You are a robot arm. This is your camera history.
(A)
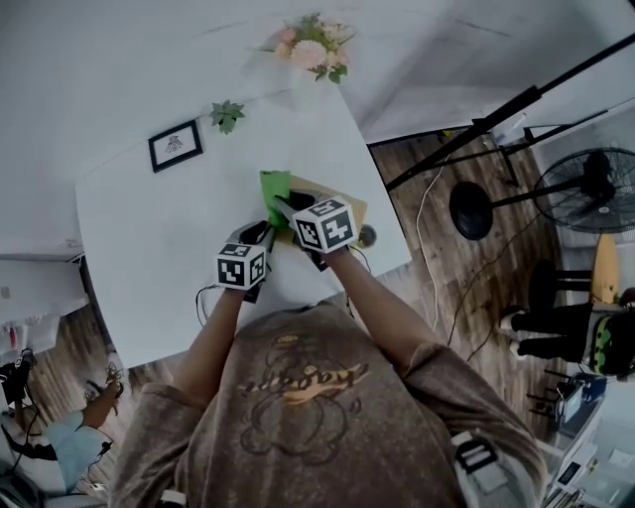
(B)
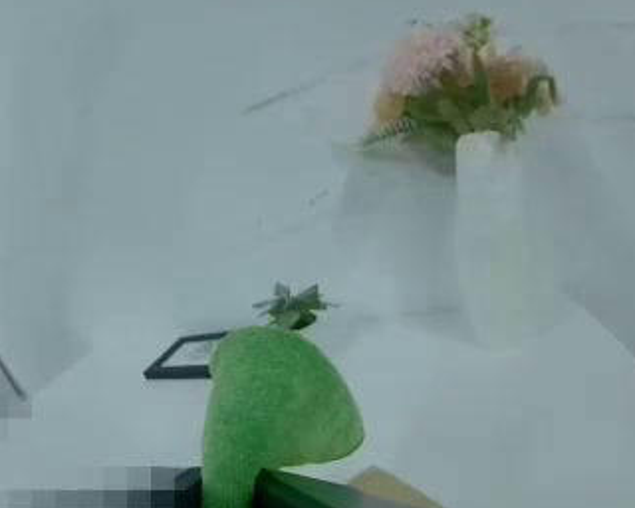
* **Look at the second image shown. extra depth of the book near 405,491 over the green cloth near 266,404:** 0.042 m.
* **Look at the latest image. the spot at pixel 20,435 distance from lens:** 0.265 m.
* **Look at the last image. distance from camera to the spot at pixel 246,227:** 0.416 m.
